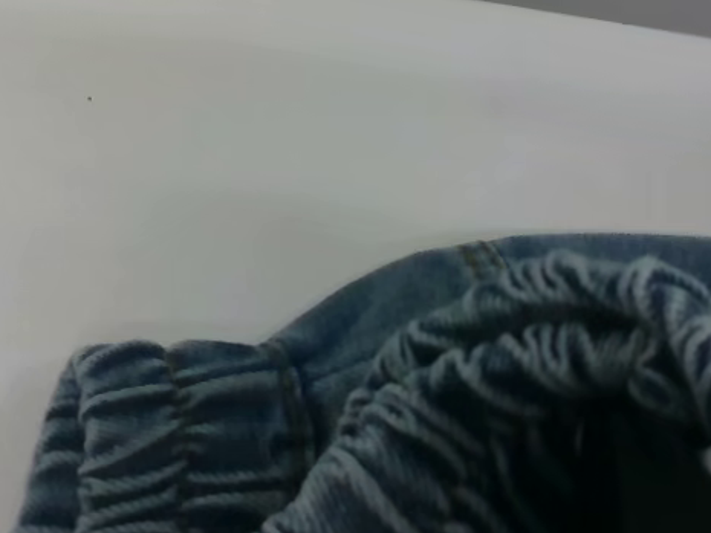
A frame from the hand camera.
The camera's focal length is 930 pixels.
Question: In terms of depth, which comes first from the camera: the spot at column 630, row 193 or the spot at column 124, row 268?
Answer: the spot at column 124, row 268

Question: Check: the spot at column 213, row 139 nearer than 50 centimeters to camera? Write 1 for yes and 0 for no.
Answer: 1

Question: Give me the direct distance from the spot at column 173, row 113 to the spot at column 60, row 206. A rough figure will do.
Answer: 4 centimeters

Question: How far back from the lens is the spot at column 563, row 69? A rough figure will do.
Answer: 31 centimeters

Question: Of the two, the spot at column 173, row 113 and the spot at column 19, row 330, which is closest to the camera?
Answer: the spot at column 19, row 330

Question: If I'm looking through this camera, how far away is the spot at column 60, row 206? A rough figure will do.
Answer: 24 centimeters

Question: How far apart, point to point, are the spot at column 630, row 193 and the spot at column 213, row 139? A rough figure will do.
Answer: 13 centimeters

